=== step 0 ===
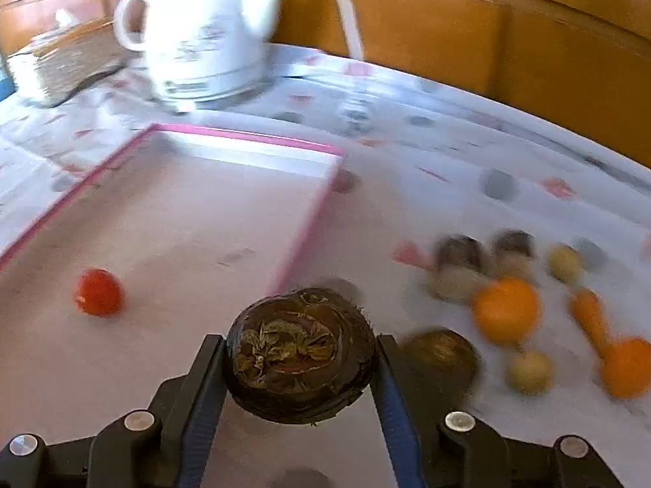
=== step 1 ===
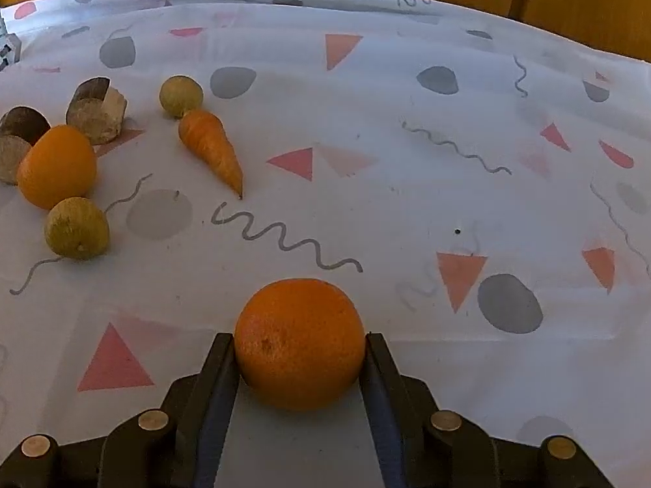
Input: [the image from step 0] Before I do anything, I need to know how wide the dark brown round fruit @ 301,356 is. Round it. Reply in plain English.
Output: roughly 4 centimetres
